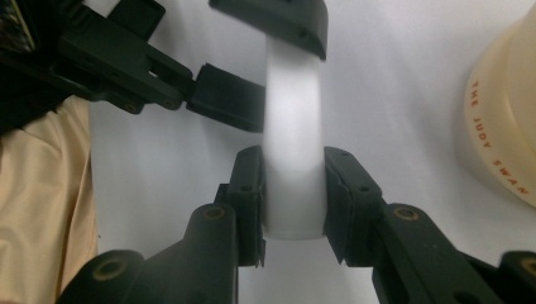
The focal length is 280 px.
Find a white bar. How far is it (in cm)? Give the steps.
Location: (292, 146)
Opposite edges: (294, 47), (294, 238)
Apparent size = 238 - 47 = 191 px
Physical size ≈ 5.7 cm
Depth = focal length * physical size / apparent size = 280 * 5.7 / 191 = 8.4 cm
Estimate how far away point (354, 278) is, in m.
0.14
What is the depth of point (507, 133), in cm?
11.1
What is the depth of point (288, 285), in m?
0.15
